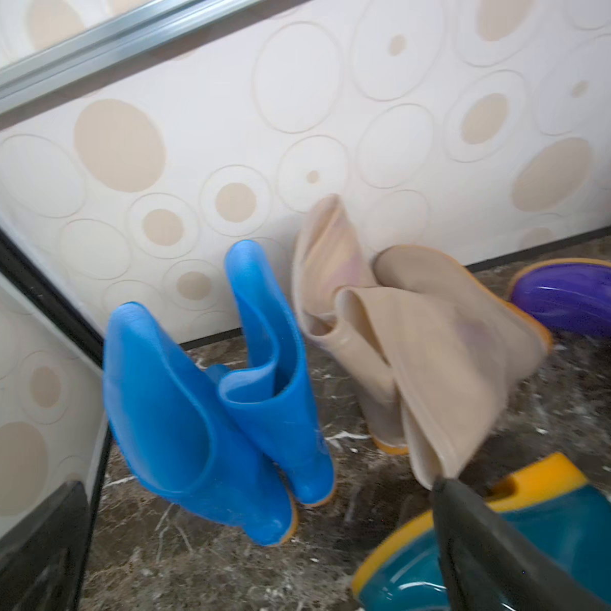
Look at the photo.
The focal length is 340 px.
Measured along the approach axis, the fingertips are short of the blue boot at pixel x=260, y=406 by 8.8 centimeters.
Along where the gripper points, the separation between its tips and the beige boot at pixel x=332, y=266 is 23.5 centimeters.
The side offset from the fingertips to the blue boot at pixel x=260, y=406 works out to 0.1 centimeters to the right.
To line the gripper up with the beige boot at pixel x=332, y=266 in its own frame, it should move 6.8 centimeters to the right and 2.5 centimeters down.
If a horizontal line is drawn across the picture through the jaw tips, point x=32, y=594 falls below it.
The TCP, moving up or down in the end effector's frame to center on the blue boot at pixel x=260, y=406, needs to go 4.9 centimeters down.
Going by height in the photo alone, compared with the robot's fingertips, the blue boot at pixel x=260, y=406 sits higher.
